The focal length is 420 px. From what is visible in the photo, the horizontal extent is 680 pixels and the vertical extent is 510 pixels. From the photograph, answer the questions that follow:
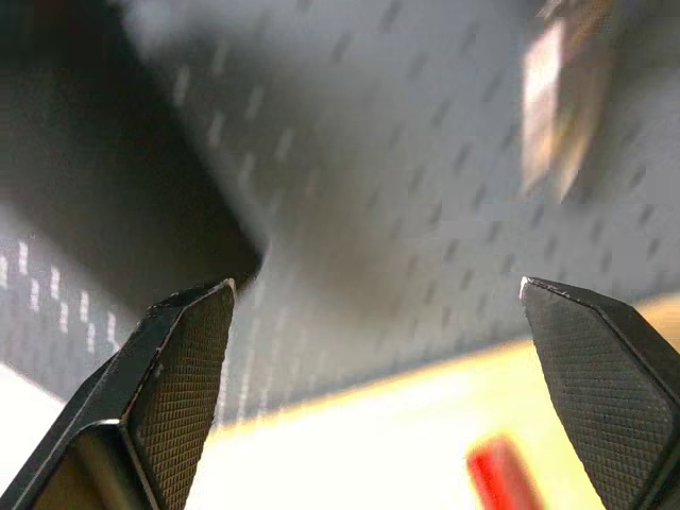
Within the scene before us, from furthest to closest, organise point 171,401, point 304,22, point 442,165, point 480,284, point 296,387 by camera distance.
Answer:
point 296,387 → point 480,284 → point 442,165 → point 304,22 → point 171,401

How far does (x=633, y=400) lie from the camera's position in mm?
63

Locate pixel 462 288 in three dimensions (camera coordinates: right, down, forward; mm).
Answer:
(82, 22, 273)

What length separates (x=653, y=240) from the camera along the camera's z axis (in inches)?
9.23

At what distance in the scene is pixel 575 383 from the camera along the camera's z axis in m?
0.081

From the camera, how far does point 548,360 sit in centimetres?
9.3

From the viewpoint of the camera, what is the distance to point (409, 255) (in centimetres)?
25.9

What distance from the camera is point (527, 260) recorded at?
0.828ft

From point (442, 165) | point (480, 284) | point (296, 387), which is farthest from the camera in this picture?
point (296, 387)

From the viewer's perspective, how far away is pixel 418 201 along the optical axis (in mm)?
233

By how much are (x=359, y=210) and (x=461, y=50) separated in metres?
0.098

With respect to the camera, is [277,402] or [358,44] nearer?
[358,44]

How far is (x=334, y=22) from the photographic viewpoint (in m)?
0.180

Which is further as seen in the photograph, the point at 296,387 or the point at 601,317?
the point at 296,387

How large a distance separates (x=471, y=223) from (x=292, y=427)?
0.709 feet

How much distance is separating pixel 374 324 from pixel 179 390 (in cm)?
24.4

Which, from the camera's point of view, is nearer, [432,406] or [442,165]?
[442,165]

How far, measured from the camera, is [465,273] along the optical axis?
0.264 meters

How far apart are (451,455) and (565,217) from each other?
15.5 cm

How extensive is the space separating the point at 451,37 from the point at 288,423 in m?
0.298

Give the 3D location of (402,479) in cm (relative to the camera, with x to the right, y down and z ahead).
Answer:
(4.0, 13.8, 25.5)

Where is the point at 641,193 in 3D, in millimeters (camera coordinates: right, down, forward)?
(161, -33, 217)
